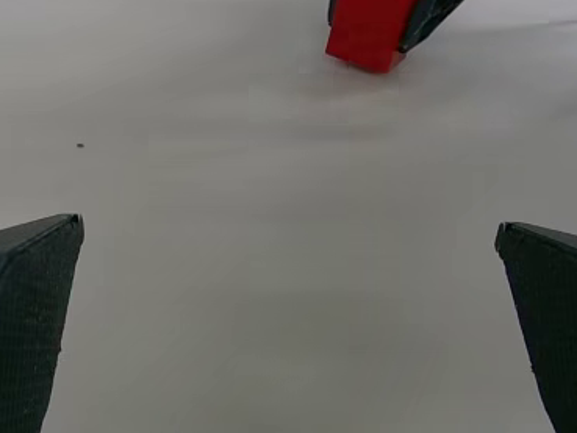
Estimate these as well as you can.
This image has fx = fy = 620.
Question: What distance is there between the red cube located at column 374, row 14 and the spot at pixel column 562, row 363?
[A] 116 mm
[B] 233 mm
Answer: [B]

Question: What's the depth to the red cube located at column 374, row 14?
[A] 287 mm
[B] 794 mm
[C] 1320 mm
[D] 478 mm
Answer: [A]

Question: Would you say the spot at pixel column 319, row 82 or the spot at pixel column 562, row 363 is farther from the camera?
[A] the spot at pixel column 562, row 363
[B] the spot at pixel column 319, row 82
Answer: [B]

Question: Is the spot at pixel column 540, row 310 nearer the camera than the spot at pixel column 293, row 99 is?
[A] No
[B] Yes
Answer: [B]

Question: For this image, determine the depth of the spot at pixel column 382, row 158.
[A] 388 mm
[B] 241 mm
Answer: [B]

Question: How far does the spot at pixel column 560, row 127 lie from the point of view of this shot?
[A] 516 mm
[B] 271 mm
[C] 142 mm
[D] 983 mm
Answer: [B]

